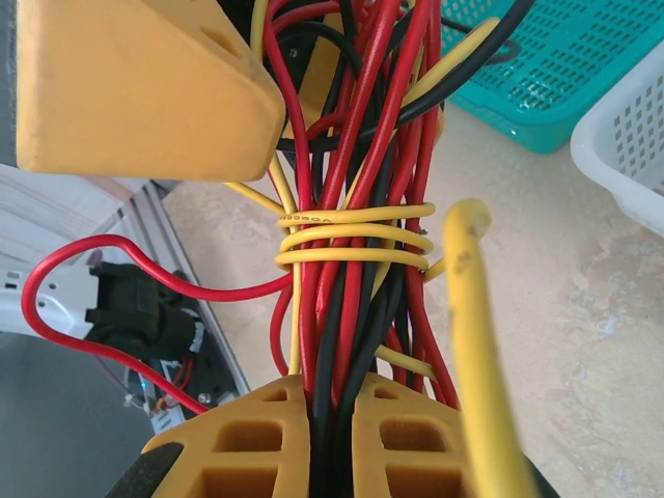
proximity winner the spot at pixel (371, 288) vs the spot at pixel (189, 451) - the spot at pixel (189, 451)
viewer distance to the spot at pixel (504, 278) - 38 cm
the spot at pixel (459, 418) distance from viewpoint - 7 cm
the spot at pixel (186, 135) depth from viewpoint - 6 cm
range the spot at pixel (189, 445) to the spot at pixel (504, 278) - 37 cm
